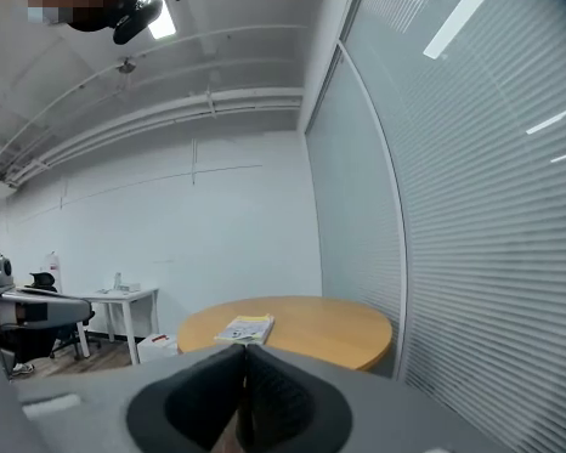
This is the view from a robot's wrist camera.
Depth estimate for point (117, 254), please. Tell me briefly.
The depth of point (117, 254) is 1.85 m.
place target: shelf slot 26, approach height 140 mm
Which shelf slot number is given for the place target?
The place target is shelf slot 26.
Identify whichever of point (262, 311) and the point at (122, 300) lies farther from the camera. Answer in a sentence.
As for point (262, 311) and the point at (122, 300), the farther away is the point at (122, 300).
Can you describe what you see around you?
I see an indoor room with a white wall, exposed pipes along the ceiling and a tall striped glass partition on the right. A round wooden table with a booklet or magazine on it stands ahead, and a white desk is further back on the left. My dark gripper is at the bottom, over a grey surface.
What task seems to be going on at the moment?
No clear task is visible.
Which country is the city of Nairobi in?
Kenya
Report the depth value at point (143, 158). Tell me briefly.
Looking through the camera, point (143, 158) is about 2.18 m away.
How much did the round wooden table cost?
I can't tell the table's price from what I see.
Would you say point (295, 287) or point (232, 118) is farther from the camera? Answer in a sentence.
When point (295, 287) and point (232, 118) are compared by camera distance, the farther is point (232, 118).
